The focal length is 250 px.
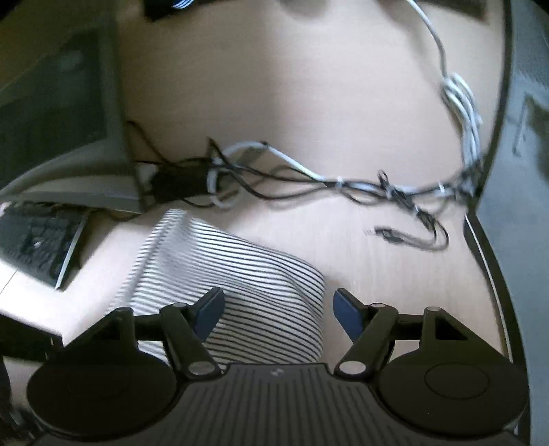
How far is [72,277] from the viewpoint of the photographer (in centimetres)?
28.0

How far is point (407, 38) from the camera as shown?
215 mm

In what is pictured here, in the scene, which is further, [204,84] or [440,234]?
[204,84]

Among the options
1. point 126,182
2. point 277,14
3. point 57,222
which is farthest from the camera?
point 57,222

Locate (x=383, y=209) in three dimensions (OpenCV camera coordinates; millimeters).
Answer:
(147, -35, 329)

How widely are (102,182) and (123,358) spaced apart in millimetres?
228

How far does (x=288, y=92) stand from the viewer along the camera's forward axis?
31.1 cm

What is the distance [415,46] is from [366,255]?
274 millimetres

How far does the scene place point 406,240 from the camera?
0.930ft

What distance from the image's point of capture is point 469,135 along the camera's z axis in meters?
0.247

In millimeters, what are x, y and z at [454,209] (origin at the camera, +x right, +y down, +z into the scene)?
(258, -37, 304)

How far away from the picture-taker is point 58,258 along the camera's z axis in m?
0.263

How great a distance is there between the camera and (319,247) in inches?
11.49

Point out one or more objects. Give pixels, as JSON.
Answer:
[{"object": "striped garment", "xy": [247, 274]}, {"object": "keyboard", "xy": [38, 240]}]

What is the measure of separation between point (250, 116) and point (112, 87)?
0.223 metres

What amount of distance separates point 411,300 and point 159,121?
458 millimetres

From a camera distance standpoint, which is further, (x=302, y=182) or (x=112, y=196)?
(x=302, y=182)

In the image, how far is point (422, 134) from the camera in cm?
29.2
